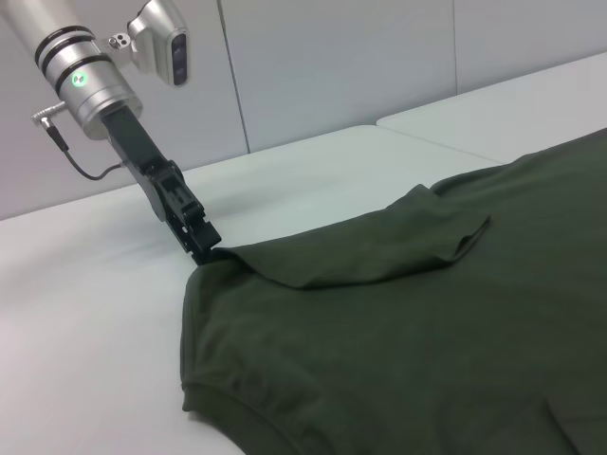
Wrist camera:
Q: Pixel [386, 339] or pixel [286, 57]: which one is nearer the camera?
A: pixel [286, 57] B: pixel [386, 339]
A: B
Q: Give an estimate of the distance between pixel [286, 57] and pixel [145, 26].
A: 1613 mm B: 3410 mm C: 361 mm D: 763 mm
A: C
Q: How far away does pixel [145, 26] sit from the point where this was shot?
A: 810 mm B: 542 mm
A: B
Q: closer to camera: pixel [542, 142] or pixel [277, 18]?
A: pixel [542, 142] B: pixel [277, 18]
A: A
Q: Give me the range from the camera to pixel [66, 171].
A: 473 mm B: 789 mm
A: B
